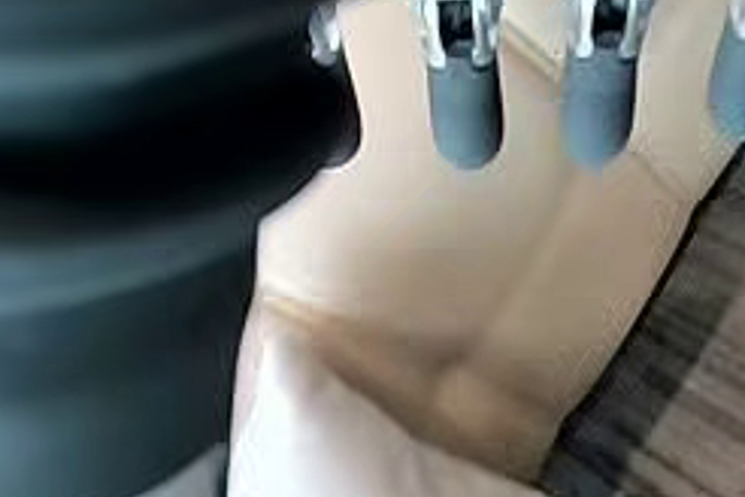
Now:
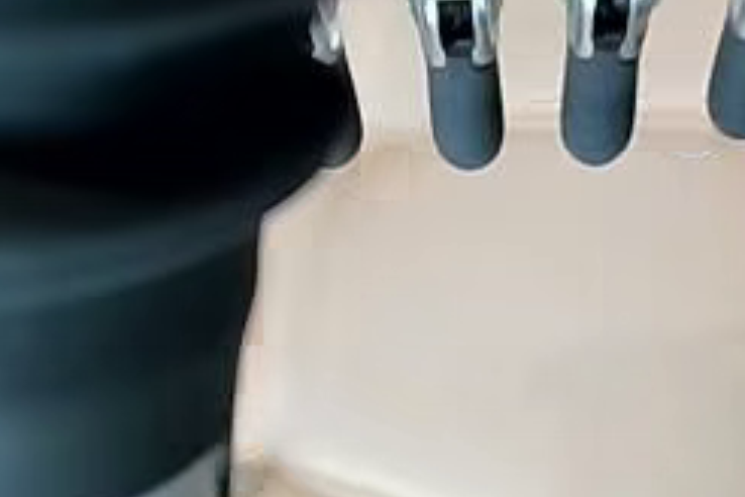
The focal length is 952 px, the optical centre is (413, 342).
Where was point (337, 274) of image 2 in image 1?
out of view
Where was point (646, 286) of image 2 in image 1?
hidden
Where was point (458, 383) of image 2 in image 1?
hidden
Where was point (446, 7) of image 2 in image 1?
on the gripper
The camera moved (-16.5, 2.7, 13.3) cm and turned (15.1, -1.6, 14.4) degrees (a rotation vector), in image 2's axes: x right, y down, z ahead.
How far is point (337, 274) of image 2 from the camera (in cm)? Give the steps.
Same point in image 1: out of view, so can't triangulate
Estimated depth ~ 50.4 cm
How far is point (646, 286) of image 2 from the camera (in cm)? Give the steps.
Same point in image 1: hidden, so can't triangulate
Estimated depth ~ 38.5 cm
